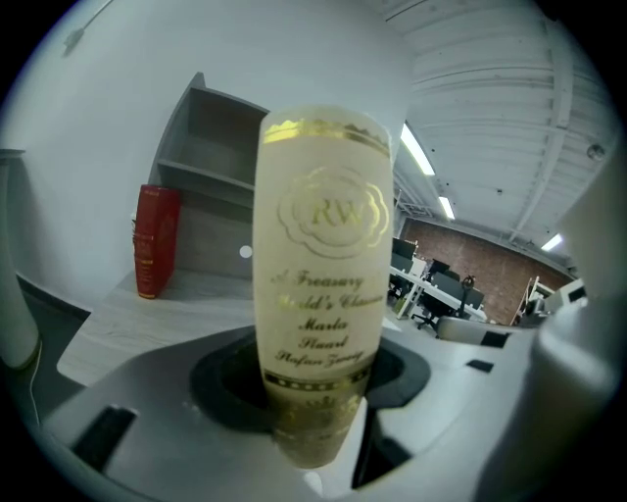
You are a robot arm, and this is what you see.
Point to a book. Format: JSON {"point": [323, 246]}
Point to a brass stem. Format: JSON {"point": null}
